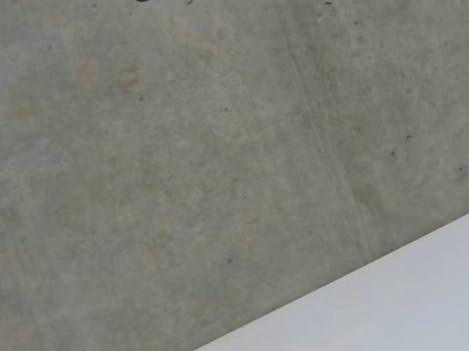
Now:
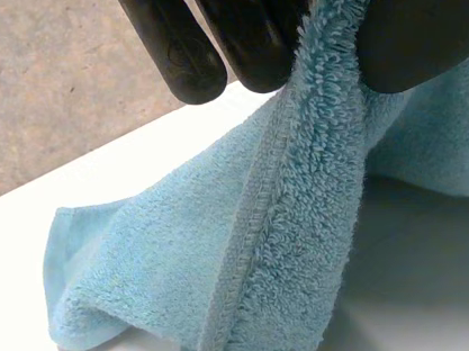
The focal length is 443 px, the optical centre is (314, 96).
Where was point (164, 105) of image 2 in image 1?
[314, 279]
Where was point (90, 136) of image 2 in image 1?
[240, 310]
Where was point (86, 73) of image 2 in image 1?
[244, 244]
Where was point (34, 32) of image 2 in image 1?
[203, 203]
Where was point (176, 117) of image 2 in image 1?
[327, 297]
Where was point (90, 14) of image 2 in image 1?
[254, 185]
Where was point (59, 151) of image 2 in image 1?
[209, 325]
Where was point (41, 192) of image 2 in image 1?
out of view
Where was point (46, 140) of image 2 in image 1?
[200, 312]
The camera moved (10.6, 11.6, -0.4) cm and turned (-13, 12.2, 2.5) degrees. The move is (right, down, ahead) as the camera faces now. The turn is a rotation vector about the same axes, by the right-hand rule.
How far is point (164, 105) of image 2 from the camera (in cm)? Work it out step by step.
In image 1: (314, 279)
Lens distortion: small
With the camera's turn undone = (314, 279) rotated by (13, -12.2, -2.5) degrees = (227, 174)
Disparity in y = 174 - 105 = 69 px
Pixels from centre = 174 - 96 = 78 px
Depth = (focal length * move down - pixels from centre * move ahead) / disparity = (443 * 11.6 - 78 * (-0.4)) / 69 = (5138.8 - (-31.2)) / 69 = 5170 / 69 = 74.9 cm
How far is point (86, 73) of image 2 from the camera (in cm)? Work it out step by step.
In image 1: (244, 244)
Lens distortion: small
With the camera's turn undone = (244, 244) rotated by (13, -12.2, -2.5) degrees = (153, 148)
Disparity in y = 148 - 73 = 75 px
Pixels from centre = 148 - 96 = 52 px
Depth = (focal length * move down - pixels from centre * move ahead) / disparity = (443 * 11.6 - 52 * (-0.4)) / 75 = (5138.8 - (-20.8)) / 75 = 5159.6 / 75 = 68.8 cm
